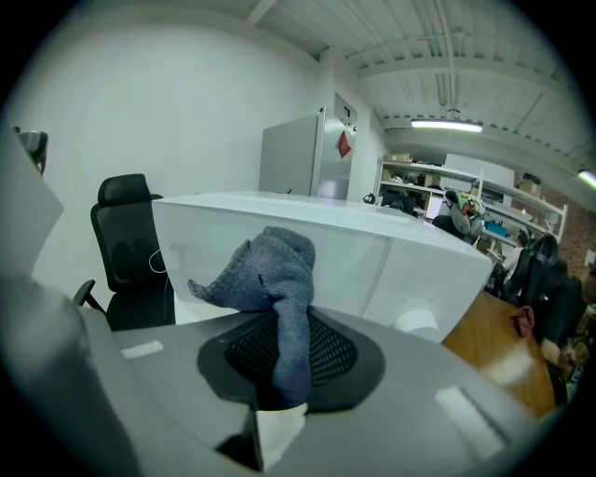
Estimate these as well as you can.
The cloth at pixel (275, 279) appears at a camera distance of 95 millimeters.
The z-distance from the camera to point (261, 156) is 992 millimeters.
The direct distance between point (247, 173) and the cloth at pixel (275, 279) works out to 1184 millimeters.
